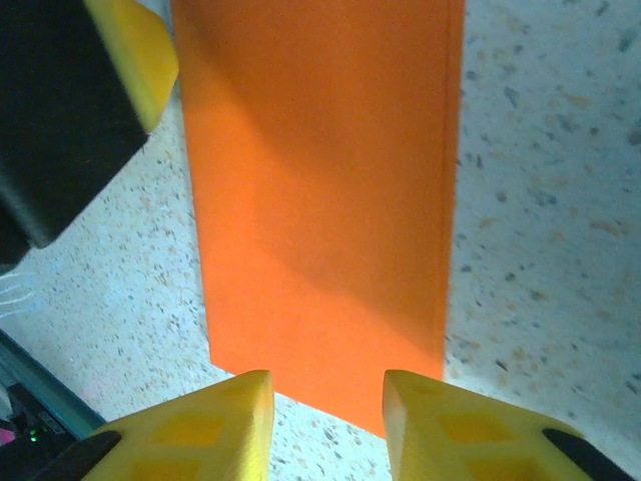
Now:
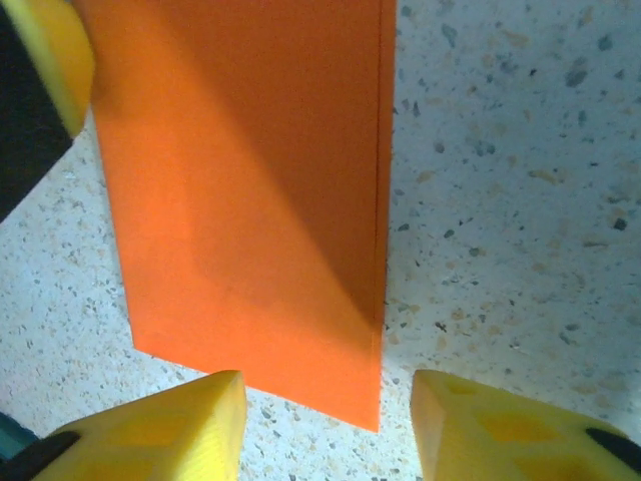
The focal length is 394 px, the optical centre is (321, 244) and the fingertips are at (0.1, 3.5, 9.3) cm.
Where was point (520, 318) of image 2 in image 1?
[583, 363]
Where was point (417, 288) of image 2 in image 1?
[478, 326]
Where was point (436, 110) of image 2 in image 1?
[498, 163]
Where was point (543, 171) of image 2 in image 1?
[605, 223]
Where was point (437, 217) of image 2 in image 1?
[498, 261]
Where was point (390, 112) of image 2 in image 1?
[453, 163]
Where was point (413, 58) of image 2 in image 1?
[477, 116]
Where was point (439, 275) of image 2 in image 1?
[500, 315]
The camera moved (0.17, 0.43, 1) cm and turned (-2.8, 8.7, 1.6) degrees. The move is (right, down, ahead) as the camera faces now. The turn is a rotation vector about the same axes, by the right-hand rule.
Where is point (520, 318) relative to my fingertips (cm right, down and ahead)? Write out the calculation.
In image 1: (583, 363)
Lens distortion: small, but the shift is too small to rely on once the turn is undone
Depth by eye ≈ 8.3 cm
Right of the camera = (x − centre x) × depth / focal length = (520 − 321) × 8.3 / 394 = 4.2 cm
Down from the camera = (y − centre y) × depth / focal length = (318 − 244) × 8.3 / 394 = 1.6 cm
From the fingertips = (right, down, depth) − fingertips = (4.2, 1.6, 8.3) − (0.1, 3.5, 9.3) = (4.1, -1.9, -1.0) cm
Is that point where the fingertips would close? no
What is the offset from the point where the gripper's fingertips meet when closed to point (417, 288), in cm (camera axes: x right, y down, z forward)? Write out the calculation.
In image 1: (478, 326)
Lens distortion: small, but the shift is too small to rely on once the turn is undone
Depth by eye ≈ 9.2 cm
Right of the camera = (x − centre x) × depth / focal length = (417 − 321) × 9.2 / 394 = 2.2 cm
Down from the camera = (y − centre y) × depth / focal length = (288 − 244) × 9.2 / 394 = 1.0 cm
From the fingertips = (right, down, depth) − fingertips = (2.2, 1.0, 9.2) − (0.1, 3.5, 9.3) = (2.1, -2.5, -0.1) cm
Is that point where the fingertips would close? no
